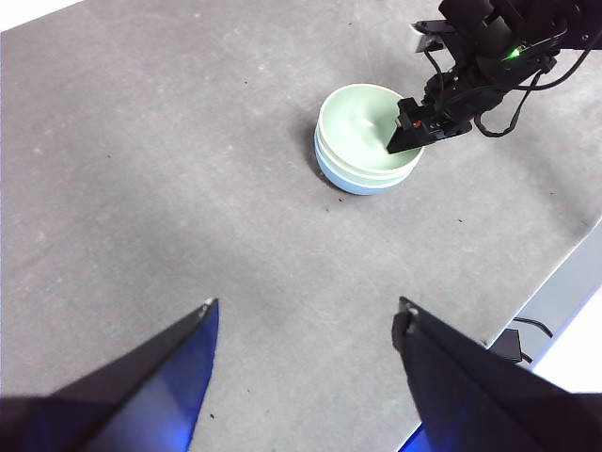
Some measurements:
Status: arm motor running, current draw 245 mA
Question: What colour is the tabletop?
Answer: The tabletop is a mottled grey.

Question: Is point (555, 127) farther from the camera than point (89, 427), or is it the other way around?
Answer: Farther: point (555, 127)

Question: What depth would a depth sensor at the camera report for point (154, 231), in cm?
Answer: Around 52.8 centimetres.

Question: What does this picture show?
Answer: A black robotic gripper is reaching into a small stack of bowls on a grey surface.

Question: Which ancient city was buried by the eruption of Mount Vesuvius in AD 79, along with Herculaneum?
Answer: Pompeii

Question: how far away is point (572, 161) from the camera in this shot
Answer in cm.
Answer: The depth is 66.3 centimetres.

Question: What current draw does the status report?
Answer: 245 mA

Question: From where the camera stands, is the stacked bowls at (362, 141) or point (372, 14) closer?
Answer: That would be the stacked bowls at (362, 141).

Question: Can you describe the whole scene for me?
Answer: A speckled grey surface fills most of the view, with a stack of pale green and blue bowls towards the top. A black mechanical gripper with cables reaches into the stack from the upper right. Two dark, blurry jaws show at the bottom edge, and a bright white area lies beyond the surface at the lower right.

